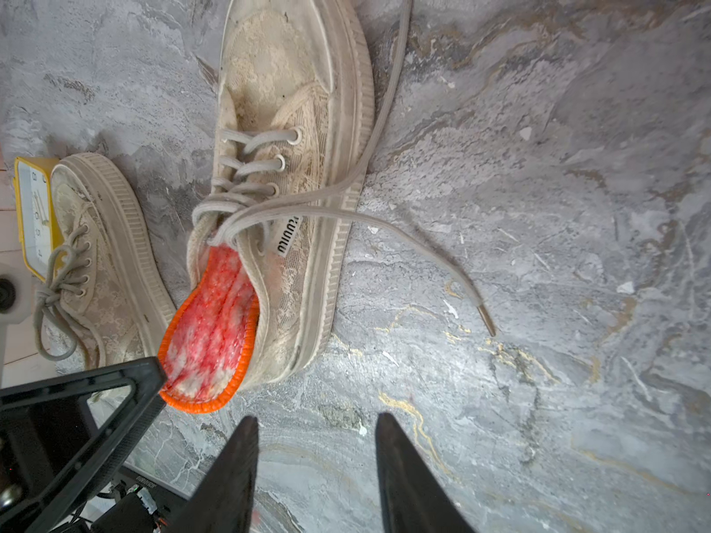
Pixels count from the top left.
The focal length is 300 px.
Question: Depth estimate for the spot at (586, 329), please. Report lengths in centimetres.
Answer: 17.5 centimetres

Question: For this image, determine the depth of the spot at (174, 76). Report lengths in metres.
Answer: 0.252 metres

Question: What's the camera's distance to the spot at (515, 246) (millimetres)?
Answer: 180 millimetres

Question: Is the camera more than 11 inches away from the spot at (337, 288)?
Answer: No

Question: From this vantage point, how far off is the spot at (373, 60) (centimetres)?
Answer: 19.0 centimetres

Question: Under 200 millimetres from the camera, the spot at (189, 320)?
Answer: Yes

